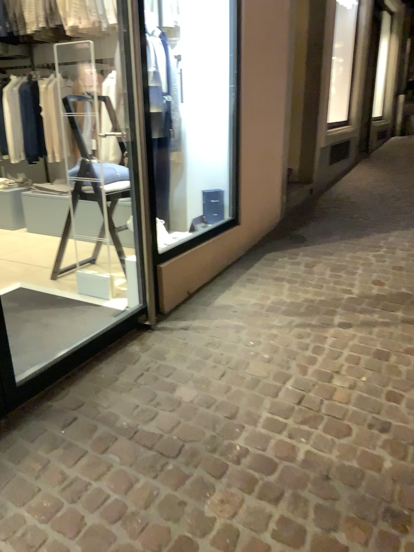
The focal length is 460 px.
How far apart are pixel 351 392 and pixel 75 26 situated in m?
3.77

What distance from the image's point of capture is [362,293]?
2990 mm

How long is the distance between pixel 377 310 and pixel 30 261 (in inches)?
112

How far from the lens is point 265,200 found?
160 inches

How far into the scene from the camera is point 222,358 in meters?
2.32

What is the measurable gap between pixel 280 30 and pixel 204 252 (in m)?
2.13

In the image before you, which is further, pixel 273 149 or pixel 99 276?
pixel 273 149

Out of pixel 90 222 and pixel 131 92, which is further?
pixel 90 222

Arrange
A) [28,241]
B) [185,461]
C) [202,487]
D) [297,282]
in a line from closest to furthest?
[202,487] < [185,461] < [297,282] < [28,241]

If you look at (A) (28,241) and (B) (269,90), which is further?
(A) (28,241)

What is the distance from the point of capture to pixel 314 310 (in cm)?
278

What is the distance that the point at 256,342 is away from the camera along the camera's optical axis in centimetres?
245

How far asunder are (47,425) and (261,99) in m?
2.94

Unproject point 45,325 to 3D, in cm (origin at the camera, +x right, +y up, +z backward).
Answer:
(-94, -33, -268)

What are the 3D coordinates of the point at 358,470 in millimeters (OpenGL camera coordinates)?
(546, -720, -1642)

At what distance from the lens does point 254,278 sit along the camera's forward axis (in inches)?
129

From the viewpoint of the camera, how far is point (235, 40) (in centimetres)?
322

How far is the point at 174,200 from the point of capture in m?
4.09

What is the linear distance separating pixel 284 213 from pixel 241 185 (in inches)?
49.8

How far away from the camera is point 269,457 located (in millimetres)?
1696

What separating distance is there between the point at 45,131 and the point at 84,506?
152 inches

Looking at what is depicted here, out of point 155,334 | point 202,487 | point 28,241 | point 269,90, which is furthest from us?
point 28,241

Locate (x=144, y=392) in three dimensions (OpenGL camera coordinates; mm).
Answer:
(-275, -546, -2035)
